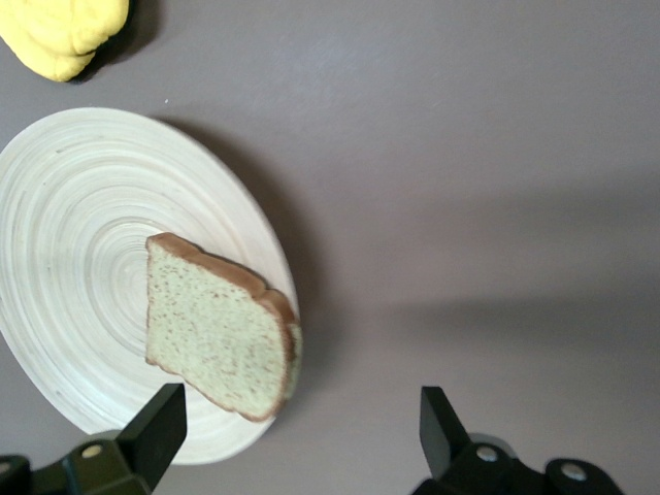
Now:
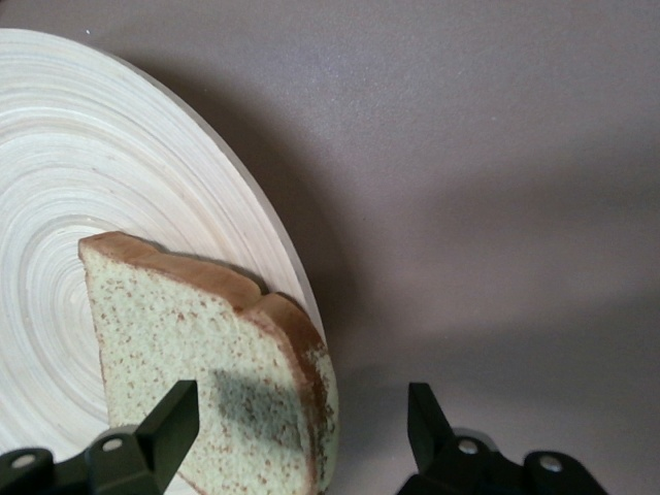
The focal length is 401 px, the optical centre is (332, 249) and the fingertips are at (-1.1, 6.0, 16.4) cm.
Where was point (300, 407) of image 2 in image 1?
[282, 352]
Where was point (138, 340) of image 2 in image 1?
[182, 305]
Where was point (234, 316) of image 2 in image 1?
[251, 300]
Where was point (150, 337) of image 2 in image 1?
[191, 304]
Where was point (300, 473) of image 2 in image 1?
[277, 387]
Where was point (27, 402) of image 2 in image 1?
[78, 334]
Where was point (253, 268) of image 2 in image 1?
[260, 272]
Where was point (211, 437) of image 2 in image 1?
[224, 366]
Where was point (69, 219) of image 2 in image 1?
[136, 218]
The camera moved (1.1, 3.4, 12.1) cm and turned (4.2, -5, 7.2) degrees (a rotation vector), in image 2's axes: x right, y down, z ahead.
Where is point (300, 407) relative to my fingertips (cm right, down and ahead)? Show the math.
In image 1: (282, 352)
Lens distortion: small
With the camera's turn undone = (282, 352) rotated by (-4.2, 5, -7.2) degrees = (332, 387)
Shift in x = 332 - 300 = 32 px
Pixels from centre = 332 - 332 = 0 px
Depth = (focal length * move right - pixels from centre * move ahead) / shift = (401 * 1.1 - 0 * 12.1) / 32 = (441.1 - 0) / 32 = 441.1 / 32 = 13.8 cm
Right of the camera = (x - centre x) * depth / focal length = (300 - 332) * 13.8 / 401 = -1.1 cm
Down from the camera = (y - centre y) * depth / focal length = (407 - 249) * 13.8 / 401 = 5.4 cm
Offset = (right, down, depth) - fingertips = (-1.1, 5.4, 13.8) - (-1.1, 6.0, 16.4) = (0.0, -0.6, -2.6) cm
Between the fingers? maybe
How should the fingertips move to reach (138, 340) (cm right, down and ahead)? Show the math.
In image 1: (182, 305)
Lens distortion: small
With the camera's turn undone = (182, 305) rotated by (-4.2, 5, -7.2) degrees = (229, 349)
Shift in x = 229 - 138 = 91 px
Pixels from centre = 229 - 332 = -103 px
Depth = (focal length * move right - pixels from centre * move ahead) / shift = (401 * 1.1 - (-103) * 12.1) / 91 = (441.1 - (-1246.3)) / 91 = 1687.4 / 91 = 18.5 cm
Right of the camera = (x - centre x) * depth / focal length = (138 - 332) * 18.5 / 401 = -9.0 cm
Down from the camera = (y - centre y) * depth / focal length = (340 - 249) * 18.5 / 401 = 4.2 cm
Offset = (right, down, depth) - fingertips = (-9.0, 4.2, 18.5) - (-1.1, 6.0, 16.4) = (-7.9, -1.8, 2.1) cm
Between the fingers? no
